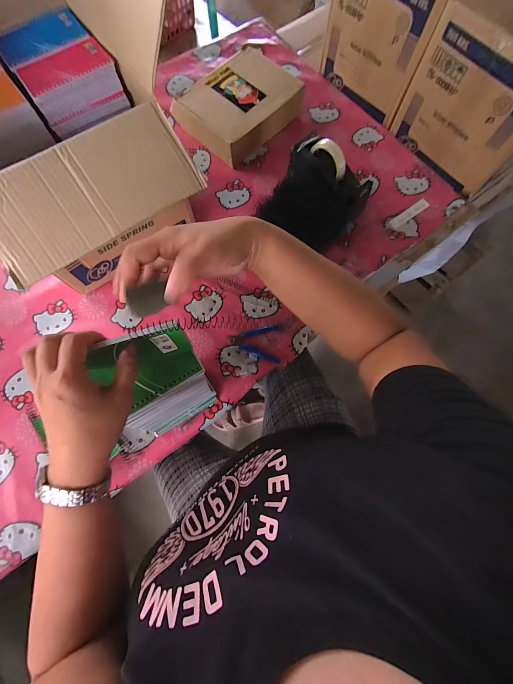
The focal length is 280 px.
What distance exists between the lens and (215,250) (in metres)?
0.249

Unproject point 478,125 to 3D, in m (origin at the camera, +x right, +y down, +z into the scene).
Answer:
(0.462, -0.450, 0.586)

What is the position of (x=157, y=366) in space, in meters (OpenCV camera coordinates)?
(-0.123, 0.031, 0.351)

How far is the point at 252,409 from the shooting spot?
1.237 m

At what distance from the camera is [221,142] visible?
2.210ft

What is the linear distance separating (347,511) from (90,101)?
65.9 centimetres

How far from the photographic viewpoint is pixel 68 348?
9.96 inches

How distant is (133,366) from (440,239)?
2.363 feet

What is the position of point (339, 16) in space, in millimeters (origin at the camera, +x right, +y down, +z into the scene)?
(199, -777, 673)

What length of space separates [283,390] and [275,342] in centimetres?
12.5

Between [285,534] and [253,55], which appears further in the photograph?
[253,55]

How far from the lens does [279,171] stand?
705mm

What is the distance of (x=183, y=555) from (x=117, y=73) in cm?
67.1

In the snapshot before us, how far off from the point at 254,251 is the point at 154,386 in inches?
7.98

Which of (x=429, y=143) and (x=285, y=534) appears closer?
(x=285, y=534)

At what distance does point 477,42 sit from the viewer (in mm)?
517

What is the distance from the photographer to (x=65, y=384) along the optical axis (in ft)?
0.791

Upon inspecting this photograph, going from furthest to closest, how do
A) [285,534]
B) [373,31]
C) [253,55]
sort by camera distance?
[253,55] → [373,31] → [285,534]

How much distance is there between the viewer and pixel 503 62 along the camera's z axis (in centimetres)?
50.4

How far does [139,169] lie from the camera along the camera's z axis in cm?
39.8

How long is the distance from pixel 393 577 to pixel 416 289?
4.444 ft

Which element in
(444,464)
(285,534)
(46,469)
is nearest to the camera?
(444,464)

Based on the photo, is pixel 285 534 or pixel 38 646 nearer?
pixel 285 534
